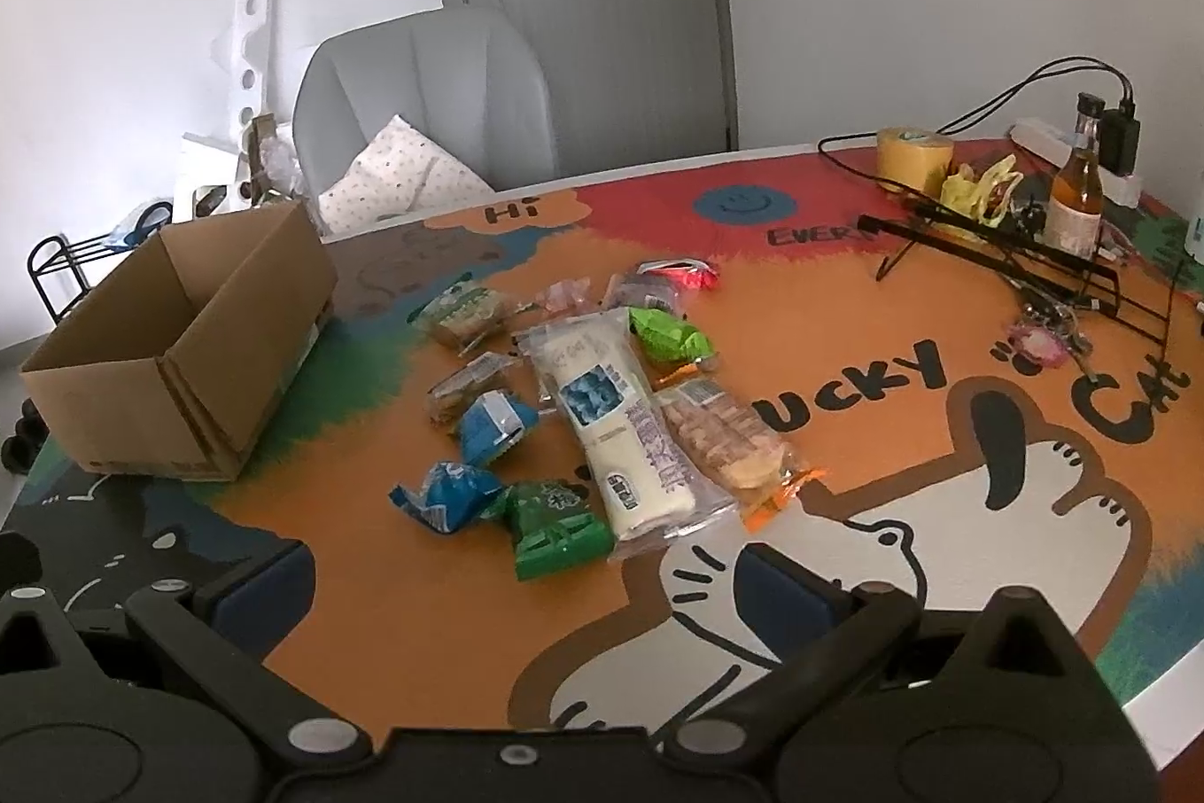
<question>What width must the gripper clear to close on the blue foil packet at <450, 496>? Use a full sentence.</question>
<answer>To grasp the blue foil packet at <450, 496>, the gripper must open about 3.8 cm.</answer>
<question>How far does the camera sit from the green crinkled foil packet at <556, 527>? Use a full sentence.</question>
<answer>The green crinkled foil packet at <556, 527> appears at a camera distance of 28.2 cm.</answer>
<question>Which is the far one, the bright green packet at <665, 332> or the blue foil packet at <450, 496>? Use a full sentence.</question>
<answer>Between the blue foil packet at <450, 496> and the bright green packet at <665, 332>, the one that lies farther from the camera is the bright green packet.</answer>
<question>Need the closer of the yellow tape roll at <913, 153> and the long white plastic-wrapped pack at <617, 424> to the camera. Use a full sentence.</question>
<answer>Of the long white plastic-wrapped pack at <617, 424> and the yellow tape roll at <913, 153>, the one nearer the lens is the long white plastic-wrapped pack.</answer>
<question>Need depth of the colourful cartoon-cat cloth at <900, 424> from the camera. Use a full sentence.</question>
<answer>Seen from the camera, the colourful cartoon-cat cloth at <900, 424> lies at a depth of 32.3 cm.</answer>
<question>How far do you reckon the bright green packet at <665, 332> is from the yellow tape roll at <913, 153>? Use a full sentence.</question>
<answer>From the bright green packet at <665, 332> to the yellow tape roll at <913, 153> it is 35.5 cm.</answer>
